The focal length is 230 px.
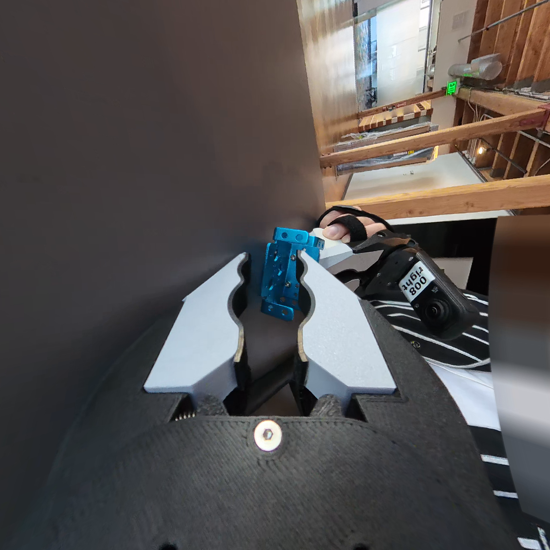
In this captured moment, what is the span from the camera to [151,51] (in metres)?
0.095

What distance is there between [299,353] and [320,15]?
5.623 metres

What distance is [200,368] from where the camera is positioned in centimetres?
6.8

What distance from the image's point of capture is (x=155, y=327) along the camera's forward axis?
8.2 cm

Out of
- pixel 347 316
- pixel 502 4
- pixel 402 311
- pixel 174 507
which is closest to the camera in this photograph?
pixel 174 507

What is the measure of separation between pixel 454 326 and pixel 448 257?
530.5 cm

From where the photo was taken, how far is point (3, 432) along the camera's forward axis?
0.060 meters

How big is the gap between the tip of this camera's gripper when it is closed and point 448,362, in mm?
297

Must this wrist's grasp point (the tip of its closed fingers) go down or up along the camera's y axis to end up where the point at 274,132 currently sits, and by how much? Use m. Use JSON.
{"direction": "up", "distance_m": 0.106}

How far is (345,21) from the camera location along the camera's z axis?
4950mm

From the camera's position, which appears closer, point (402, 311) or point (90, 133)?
point (90, 133)

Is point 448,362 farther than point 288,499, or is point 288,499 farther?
point 448,362

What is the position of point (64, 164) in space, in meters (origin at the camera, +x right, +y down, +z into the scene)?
(-0.064, -0.034, 0.071)

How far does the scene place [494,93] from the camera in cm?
443.2

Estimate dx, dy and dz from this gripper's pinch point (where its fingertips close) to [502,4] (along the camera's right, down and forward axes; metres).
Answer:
(4.509, -5.352, 4.424)

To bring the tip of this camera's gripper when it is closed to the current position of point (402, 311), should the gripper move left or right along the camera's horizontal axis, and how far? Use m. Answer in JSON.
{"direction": "right", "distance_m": 0.194}

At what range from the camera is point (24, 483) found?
0.064 metres

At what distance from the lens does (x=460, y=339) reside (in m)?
0.315

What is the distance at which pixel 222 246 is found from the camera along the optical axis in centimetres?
13.8

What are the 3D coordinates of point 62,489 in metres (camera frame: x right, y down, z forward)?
(-0.042, 0.043, 0.046)

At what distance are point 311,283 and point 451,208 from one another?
2354mm

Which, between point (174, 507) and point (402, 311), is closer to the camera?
point (174, 507)

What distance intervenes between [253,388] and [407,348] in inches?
4.75

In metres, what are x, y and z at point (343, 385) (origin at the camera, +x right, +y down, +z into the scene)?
(0.019, 0.030, 0.064)

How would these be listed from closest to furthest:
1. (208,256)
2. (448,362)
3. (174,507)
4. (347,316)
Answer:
(174,507) → (347,316) → (208,256) → (448,362)

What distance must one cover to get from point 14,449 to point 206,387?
0.053 meters
